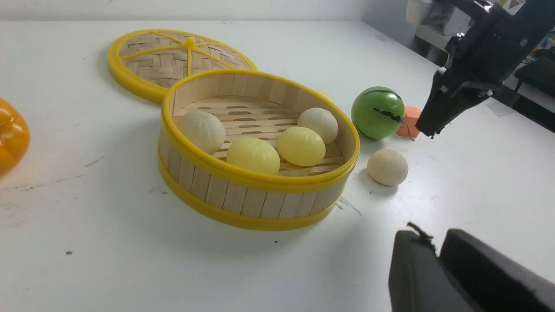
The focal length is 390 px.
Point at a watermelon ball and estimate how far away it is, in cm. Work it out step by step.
Location: (377, 113)
Opposite edges: (365, 89), (391, 135)
Size in the image = sqrt((391 - 365)**2 + (135 - 89)**2) = 53 px
Actual size ~ 7.6 cm
Distance from the camera = focal length * actual size / size in the image = 390 * 7.6 / 53 = 55.9 cm
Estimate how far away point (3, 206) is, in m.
0.334
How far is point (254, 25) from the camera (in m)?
0.870
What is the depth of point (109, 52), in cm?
56.7
